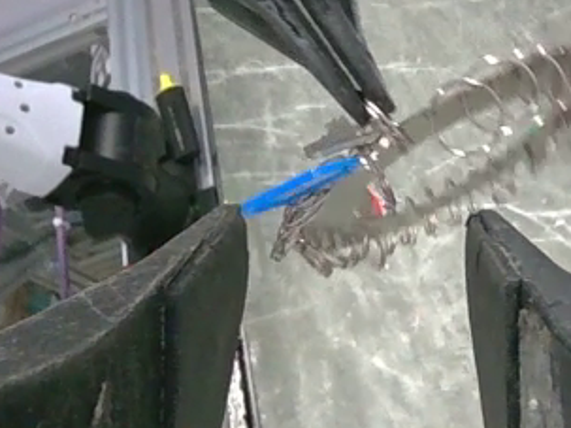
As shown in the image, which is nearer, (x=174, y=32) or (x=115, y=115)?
(x=115, y=115)

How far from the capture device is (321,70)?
7.98 inches

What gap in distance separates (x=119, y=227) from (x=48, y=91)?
0.110 metres

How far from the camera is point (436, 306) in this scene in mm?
531

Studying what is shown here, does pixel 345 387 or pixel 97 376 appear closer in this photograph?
pixel 97 376

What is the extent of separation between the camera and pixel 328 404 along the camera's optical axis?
21.05 inches

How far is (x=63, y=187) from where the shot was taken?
516mm

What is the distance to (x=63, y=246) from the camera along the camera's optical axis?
64.5cm

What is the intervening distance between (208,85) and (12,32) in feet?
0.878

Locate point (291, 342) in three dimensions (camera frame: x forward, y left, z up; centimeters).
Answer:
(56.4, -0.6, -9.3)

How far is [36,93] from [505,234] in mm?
433

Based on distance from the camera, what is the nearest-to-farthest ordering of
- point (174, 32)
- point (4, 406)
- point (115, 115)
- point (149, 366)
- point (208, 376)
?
1. point (4, 406)
2. point (149, 366)
3. point (208, 376)
4. point (115, 115)
5. point (174, 32)

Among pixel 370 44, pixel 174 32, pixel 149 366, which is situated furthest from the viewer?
pixel 174 32

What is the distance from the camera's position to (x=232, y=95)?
67.9cm

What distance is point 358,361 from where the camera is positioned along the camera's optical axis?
538mm

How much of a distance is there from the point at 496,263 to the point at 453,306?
17.00 inches

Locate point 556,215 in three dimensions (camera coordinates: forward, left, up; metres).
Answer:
(0.520, -0.196, -0.002)

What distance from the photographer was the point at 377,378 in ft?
1.732

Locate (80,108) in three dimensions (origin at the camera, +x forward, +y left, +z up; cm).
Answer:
(51.3, 13.6, 7.2)

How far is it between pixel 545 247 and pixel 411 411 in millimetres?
146

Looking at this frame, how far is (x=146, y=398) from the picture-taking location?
9.2 centimetres

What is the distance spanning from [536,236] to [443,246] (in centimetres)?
6.8
